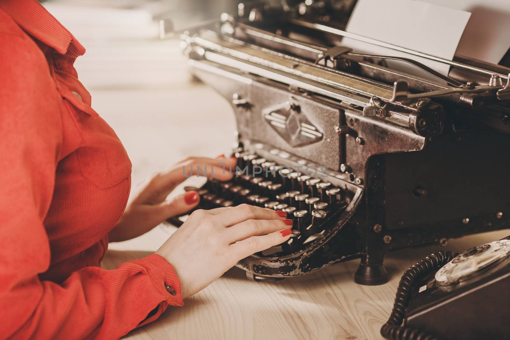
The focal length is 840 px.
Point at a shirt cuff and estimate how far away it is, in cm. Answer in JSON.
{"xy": [163, 278], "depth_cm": 101.3}
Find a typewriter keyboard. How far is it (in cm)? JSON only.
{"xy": [279, 196], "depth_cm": 121.8}
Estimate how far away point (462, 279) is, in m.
0.931
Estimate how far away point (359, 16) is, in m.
1.331
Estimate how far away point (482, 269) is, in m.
0.926
